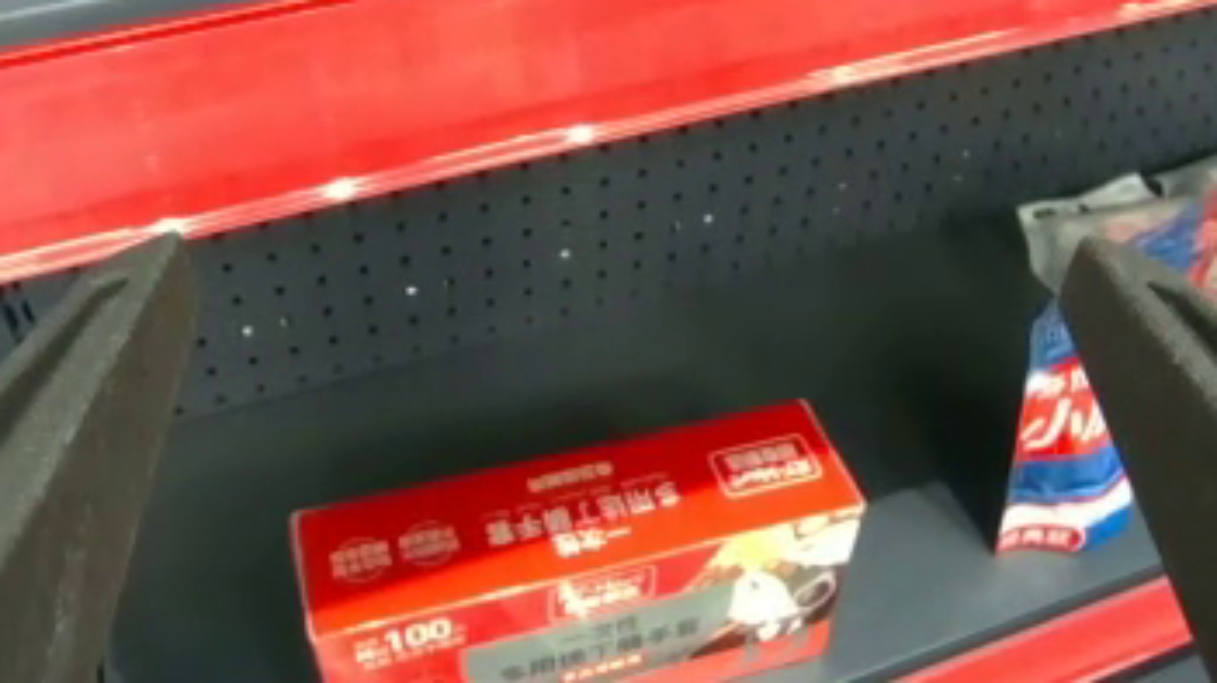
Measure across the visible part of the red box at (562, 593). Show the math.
Real size ≈ 23.5 cm
Opposite edges: (313, 650), (861, 525)
Size in the image = √((861 - 313)² + (650 - 525)²) = 562 px
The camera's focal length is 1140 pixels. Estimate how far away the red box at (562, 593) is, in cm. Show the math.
Depth = focal length · real size / size in the image = 1140 · 23.5 / 562 = 47.7 cm
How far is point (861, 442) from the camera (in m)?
0.665
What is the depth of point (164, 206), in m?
0.210
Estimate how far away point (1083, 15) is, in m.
0.262
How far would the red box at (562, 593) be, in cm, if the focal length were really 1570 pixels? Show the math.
Depth = focal length · real size / size in the image = 1570 · 23.5 / 562 = 65.6 cm
